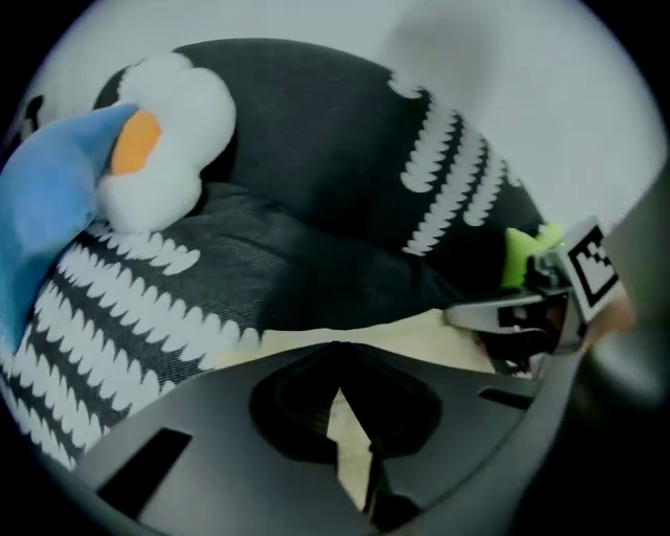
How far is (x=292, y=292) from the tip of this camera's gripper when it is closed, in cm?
7.6

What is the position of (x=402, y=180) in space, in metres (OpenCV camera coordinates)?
(0.095, -0.128, 0.203)

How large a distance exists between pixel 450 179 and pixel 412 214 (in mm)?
85

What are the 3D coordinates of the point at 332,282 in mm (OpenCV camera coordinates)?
(-6, 17, 186)

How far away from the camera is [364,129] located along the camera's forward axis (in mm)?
166

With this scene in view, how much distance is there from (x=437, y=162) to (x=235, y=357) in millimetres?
329

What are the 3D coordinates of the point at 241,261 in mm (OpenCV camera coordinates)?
(-100, -7, 151)

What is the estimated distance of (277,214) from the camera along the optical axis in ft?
0.686

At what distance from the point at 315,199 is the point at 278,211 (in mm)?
56

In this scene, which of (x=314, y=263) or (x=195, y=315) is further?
(x=314, y=263)

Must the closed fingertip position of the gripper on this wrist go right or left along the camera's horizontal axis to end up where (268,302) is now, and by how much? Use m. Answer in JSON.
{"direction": "left", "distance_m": 0.071}

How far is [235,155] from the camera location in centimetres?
17.4

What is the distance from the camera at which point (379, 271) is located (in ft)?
0.730

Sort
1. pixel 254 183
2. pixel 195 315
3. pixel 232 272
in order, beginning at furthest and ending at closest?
1. pixel 254 183
2. pixel 232 272
3. pixel 195 315

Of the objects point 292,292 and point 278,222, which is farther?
point 278,222

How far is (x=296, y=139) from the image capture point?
17.1cm

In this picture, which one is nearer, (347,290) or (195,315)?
(195,315)

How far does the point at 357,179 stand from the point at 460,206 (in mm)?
181

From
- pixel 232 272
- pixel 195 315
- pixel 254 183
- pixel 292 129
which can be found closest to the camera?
pixel 195 315

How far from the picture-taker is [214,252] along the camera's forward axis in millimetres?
141

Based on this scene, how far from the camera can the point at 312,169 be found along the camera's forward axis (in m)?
0.195

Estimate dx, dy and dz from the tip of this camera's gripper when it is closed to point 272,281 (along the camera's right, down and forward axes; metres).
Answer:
(-0.073, -0.040, 0.043)

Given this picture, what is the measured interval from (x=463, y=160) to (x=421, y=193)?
0.095 m

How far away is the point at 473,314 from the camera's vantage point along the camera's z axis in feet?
0.401

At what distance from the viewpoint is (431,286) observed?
23.5cm
